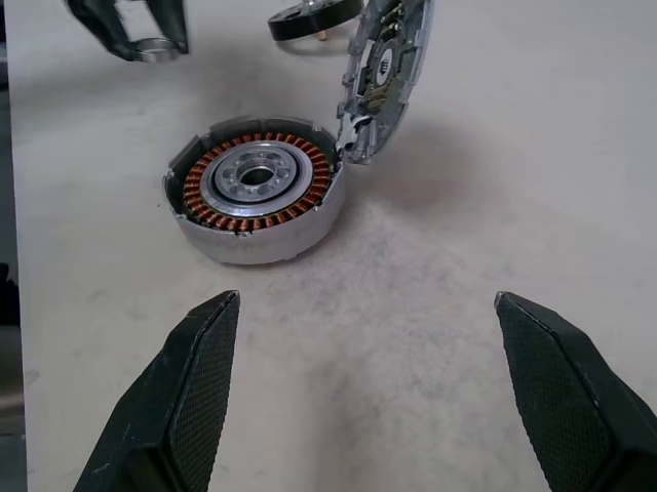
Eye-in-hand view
In a left-right flipped copy of this picture, which side would the copper-coiled motor housing at column 254, row 189 be on relative to the lid at column 388, row 45, right or left?
Right
Which way, right or left, should the view swing so the shot moves off the copper-coiled motor housing at column 254, row 189 and onto the lid at column 388, row 45?
Right
If you slide a card upward over the picture from the bottom, which of the copper-coiled motor housing at column 254, row 189 or the lid at column 388, row 45 disappears sooner?
The copper-coiled motor housing
